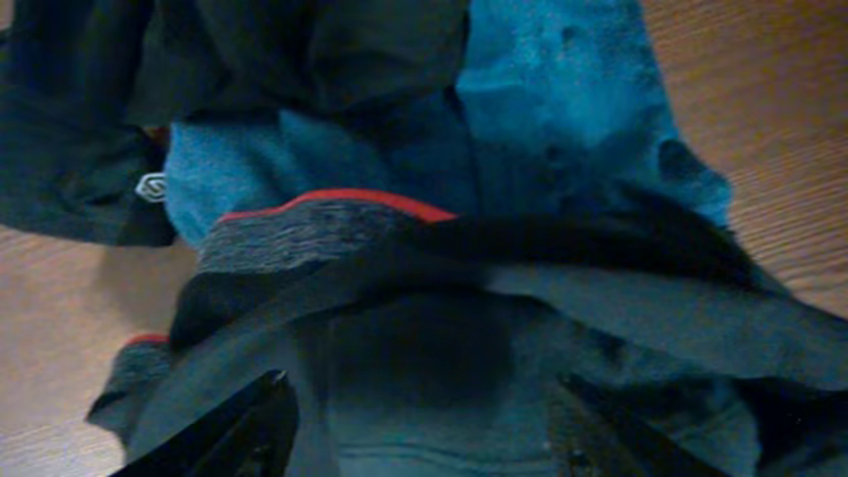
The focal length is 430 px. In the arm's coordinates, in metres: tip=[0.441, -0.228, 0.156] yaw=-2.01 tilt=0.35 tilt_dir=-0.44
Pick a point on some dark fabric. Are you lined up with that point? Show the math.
Dark fabric: at (77, 160)
Where the gripper would land: (421, 276)
Error right in the image ≈ -0.177 m
Error up in the image ≈ 0.065 m
Image right, in the arm's axes = (cos(yaw), sin(yaw)) = (cos(-2.01), sin(-2.01)) = (-0.425, -0.905)
Image up, in the arm's axes = (-sin(yaw), cos(yaw)) = (0.905, -0.425)
Move = error right * image right + error up * image up = -0.177 * (-0.425, -0.905) + 0.065 * (0.905, -0.425) = (0.134, 0.133) m
Target = tip + move = (0.441, -0.228) + (0.134, 0.133) = (0.575, -0.095) m
Distance to move = sqrt(0.134^2 + 0.133^2) = 0.189 m
Lined up (within 0.02 m)? 0.189 >= 0.02, so no
